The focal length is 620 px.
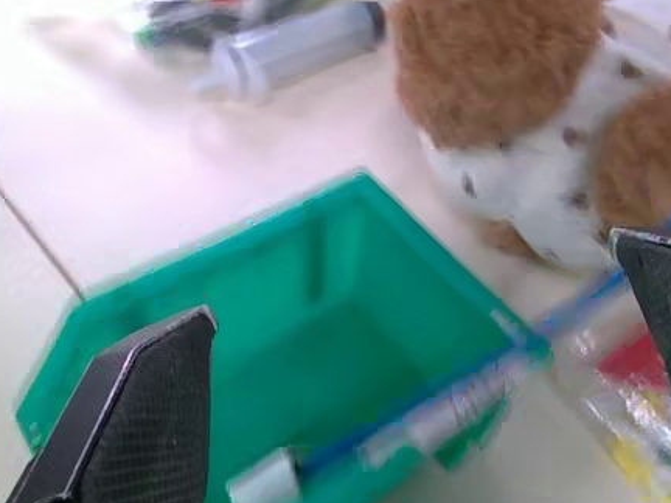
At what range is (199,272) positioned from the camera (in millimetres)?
251

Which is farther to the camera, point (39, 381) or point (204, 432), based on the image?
point (39, 381)

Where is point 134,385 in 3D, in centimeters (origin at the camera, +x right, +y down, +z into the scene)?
(-2.4, 1.6, 7.3)

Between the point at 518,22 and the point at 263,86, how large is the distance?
250mm

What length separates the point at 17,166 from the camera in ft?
1.273

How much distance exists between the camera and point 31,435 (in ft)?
0.727

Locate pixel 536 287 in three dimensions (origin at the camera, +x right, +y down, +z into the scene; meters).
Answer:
(0.104, 0.019, 0.316)

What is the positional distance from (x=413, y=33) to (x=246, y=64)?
0.698ft

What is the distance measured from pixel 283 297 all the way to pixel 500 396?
112 mm

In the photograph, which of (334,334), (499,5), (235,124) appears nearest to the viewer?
(499,5)

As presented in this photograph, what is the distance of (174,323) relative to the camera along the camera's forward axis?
0.291ft

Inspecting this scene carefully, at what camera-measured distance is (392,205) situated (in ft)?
0.847

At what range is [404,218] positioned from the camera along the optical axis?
0.254 meters

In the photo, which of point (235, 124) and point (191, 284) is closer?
point (191, 284)

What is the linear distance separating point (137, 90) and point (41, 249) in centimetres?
14.9

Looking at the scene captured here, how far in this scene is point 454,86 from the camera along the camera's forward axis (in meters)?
0.229

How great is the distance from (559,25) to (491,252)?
0.153 metres

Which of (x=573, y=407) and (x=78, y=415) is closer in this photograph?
(x=78, y=415)

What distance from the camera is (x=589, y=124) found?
0.709 ft

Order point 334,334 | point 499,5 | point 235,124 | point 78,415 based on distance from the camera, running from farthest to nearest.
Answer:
point 235,124 > point 334,334 > point 499,5 > point 78,415

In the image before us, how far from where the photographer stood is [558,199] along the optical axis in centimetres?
24.7

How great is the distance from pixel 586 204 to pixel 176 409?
0.657 feet

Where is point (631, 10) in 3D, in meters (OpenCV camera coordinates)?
(0.106, -0.086, 0.218)
